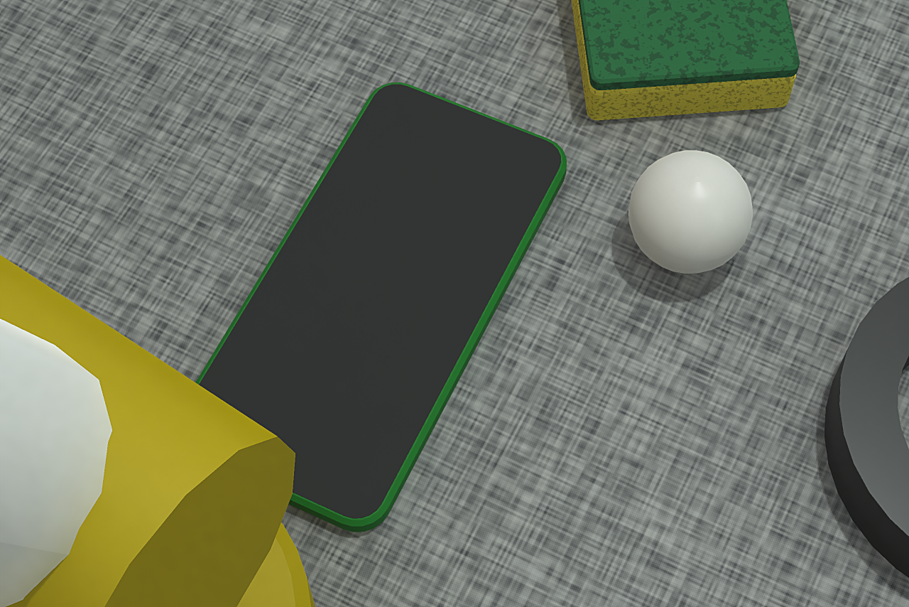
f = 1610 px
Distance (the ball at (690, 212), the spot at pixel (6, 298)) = 23.3cm
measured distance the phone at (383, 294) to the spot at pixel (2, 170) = 14.4cm
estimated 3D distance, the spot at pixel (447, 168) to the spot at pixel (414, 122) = 2.2cm
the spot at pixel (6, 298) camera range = 34.6cm
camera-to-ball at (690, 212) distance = 50.3cm
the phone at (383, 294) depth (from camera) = 52.3cm
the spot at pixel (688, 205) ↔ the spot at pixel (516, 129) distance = 7.7cm
